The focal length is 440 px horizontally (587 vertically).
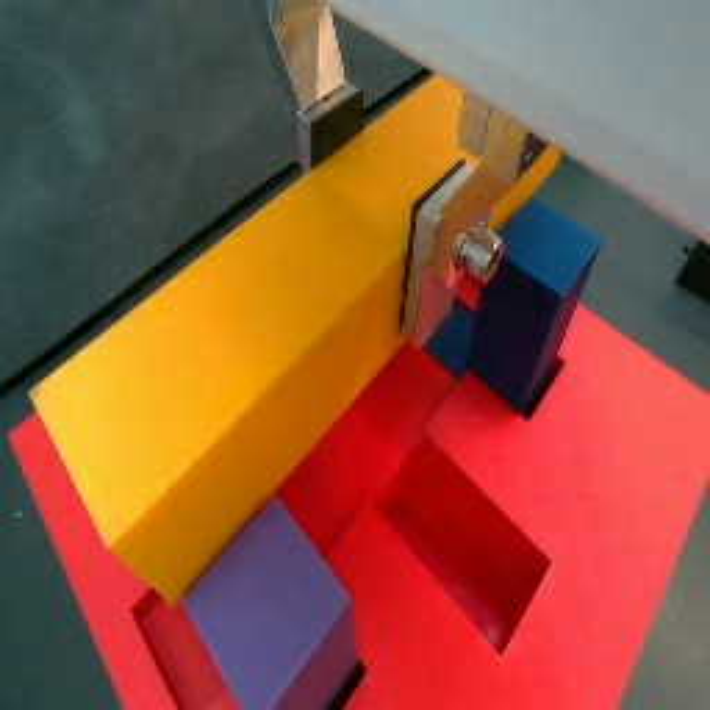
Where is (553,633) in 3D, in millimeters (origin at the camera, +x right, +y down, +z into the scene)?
(72, 72, 149)

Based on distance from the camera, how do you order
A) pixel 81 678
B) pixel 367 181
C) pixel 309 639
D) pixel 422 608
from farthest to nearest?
pixel 81 678
pixel 422 608
pixel 367 181
pixel 309 639

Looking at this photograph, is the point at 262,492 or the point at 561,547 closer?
the point at 262,492

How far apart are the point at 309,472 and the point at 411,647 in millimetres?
69

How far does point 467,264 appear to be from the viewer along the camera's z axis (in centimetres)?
10.7

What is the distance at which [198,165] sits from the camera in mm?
331

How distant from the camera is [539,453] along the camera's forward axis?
0.593 feet

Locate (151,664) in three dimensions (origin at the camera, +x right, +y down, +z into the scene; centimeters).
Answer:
(-6.8, 8.0, 14.9)

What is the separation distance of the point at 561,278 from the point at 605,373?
2.80 inches

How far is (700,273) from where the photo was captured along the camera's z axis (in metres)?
0.282

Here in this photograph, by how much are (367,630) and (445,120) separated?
0.438 ft

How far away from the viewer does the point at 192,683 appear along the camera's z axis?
0.155 m

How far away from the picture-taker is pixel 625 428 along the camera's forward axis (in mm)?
185

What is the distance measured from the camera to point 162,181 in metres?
0.318

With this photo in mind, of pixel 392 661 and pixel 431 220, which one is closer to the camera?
pixel 431 220

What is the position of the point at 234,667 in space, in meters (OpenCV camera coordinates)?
(-0.026, 0.053, 0.099)

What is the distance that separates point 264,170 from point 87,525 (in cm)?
25.3

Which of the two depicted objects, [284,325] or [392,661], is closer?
[284,325]

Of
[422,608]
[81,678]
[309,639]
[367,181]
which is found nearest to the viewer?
[309,639]

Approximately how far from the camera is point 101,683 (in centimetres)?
19.5

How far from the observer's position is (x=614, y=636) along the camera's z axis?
5.81 inches

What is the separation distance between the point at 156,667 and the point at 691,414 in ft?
0.745
